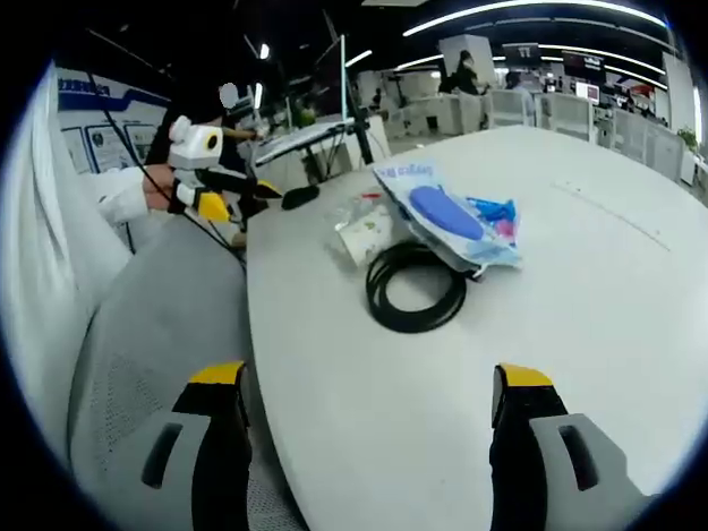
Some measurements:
closest to lens, pixel x=522, y=306 or pixel x=547, y=153 = pixel x=522, y=306
3D dist pixel x=262, y=330 to pixel x=529, y=127 (meters) = 1.22
estimated depth of pixel x=344, y=378 (meters) = 0.20
3D distance between pixel x=344, y=378 and pixel x=486, y=277 (meters) = 0.18
depth at pixel x=529, y=127 (meters) = 0.72
camera-to-pixel x=486, y=277 distance (meters) = 0.23
pixel x=262, y=330 depth estimate (meters) = 0.27
